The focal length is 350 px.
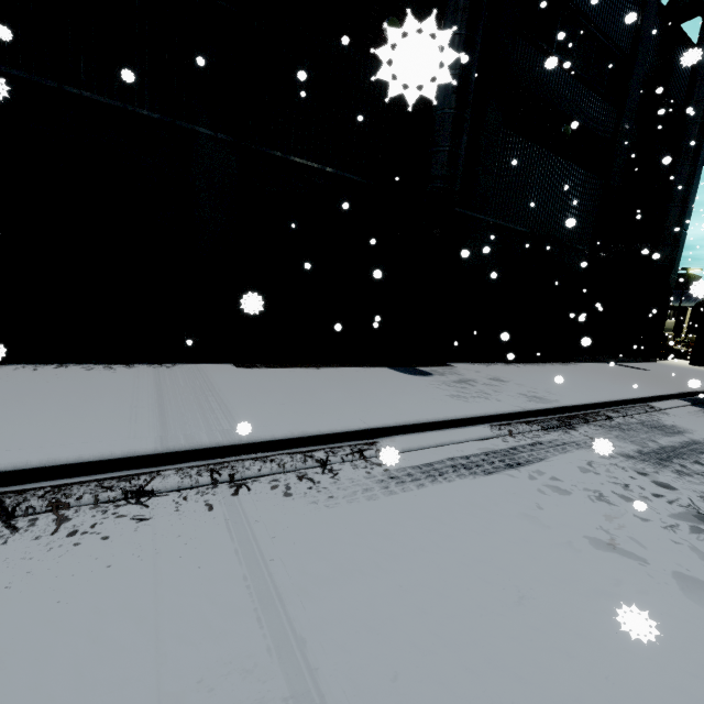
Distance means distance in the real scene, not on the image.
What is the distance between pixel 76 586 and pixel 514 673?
2.84 metres

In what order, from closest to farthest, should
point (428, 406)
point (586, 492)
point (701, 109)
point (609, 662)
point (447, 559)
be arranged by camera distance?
point (609, 662)
point (447, 559)
point (586, 492)
point (428, 406)
point (701, 109)

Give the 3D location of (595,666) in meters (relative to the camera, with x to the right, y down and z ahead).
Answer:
(1.51, 1.95, 2.19)

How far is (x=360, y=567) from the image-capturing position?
110 inches

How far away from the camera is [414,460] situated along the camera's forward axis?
4.80m

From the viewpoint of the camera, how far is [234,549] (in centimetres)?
282

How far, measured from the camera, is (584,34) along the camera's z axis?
12906 mm

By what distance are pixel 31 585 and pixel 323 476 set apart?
99.9 inches

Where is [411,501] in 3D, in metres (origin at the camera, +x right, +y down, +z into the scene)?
(0.65, 1.61, 3.80)

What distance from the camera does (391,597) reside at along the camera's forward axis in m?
2.54

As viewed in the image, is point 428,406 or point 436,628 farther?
point 428,406

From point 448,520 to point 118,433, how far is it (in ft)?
12.4

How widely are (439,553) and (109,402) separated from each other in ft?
15.7

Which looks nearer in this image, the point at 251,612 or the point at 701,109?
the point at 251,612

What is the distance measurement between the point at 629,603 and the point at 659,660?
47 centimetres

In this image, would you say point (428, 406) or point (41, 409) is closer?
point (41, 409)

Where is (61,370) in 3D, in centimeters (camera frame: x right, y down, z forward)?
(-525, 33, 636)

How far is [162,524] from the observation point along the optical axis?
9.94 feet

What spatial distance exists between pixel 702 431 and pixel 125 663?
10.8 meters

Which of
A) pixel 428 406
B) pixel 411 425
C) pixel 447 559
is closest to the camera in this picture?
pixel 447 559

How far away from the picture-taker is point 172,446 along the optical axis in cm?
383

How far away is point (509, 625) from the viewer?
2.40 m

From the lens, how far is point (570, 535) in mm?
3477
